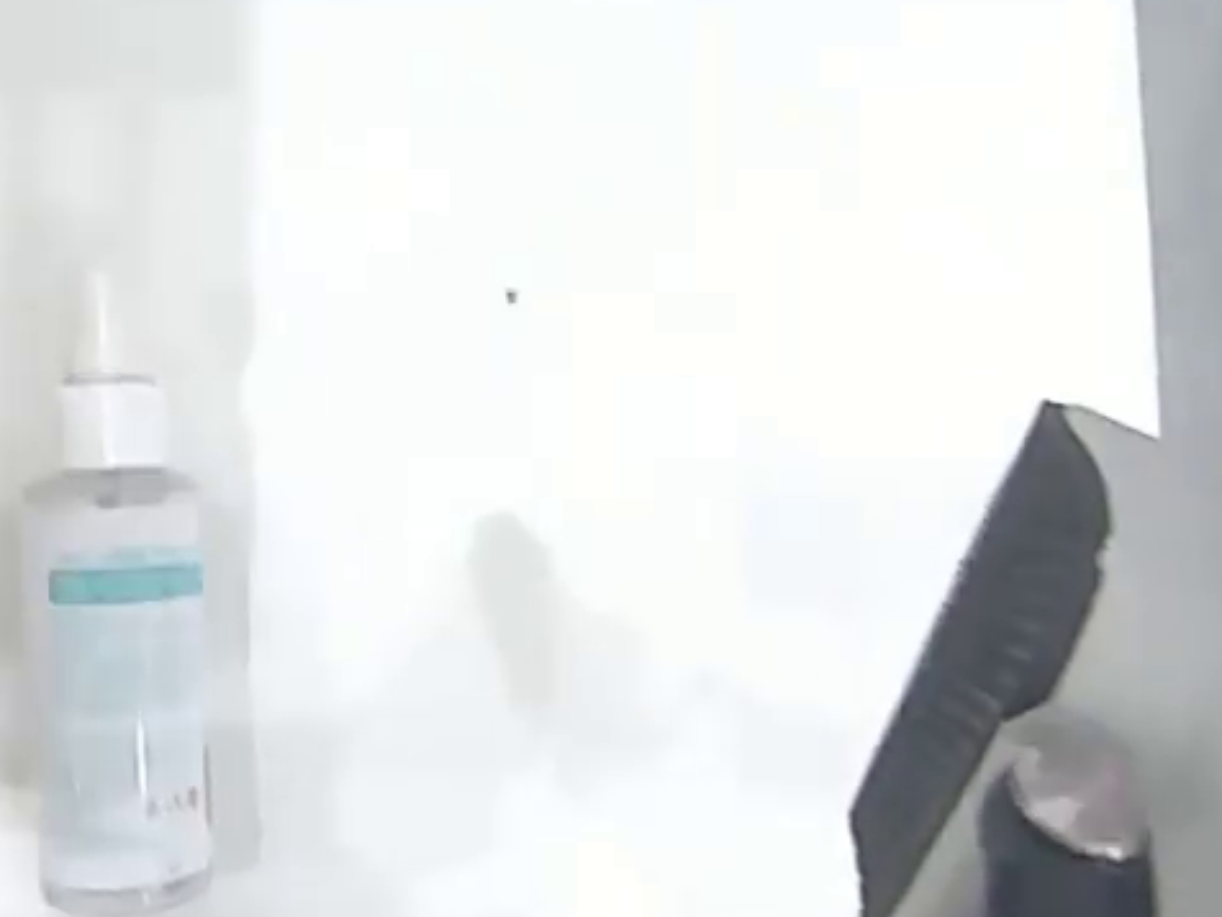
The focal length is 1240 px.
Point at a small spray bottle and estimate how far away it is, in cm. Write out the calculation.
Location: (119, 522)
Opposite edges: (100, 275), (130, 909)
Size in pixels = √((130 - 100)² + (909 - 275)²) = 635 px
True size ≈ 14.5 cm
Depth = focal length × true size / size in pixels = 1240 × 14.5 / 635 = 28.3 cm
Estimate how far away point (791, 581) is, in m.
0.279
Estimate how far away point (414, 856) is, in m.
0.293
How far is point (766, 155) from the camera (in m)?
0.279
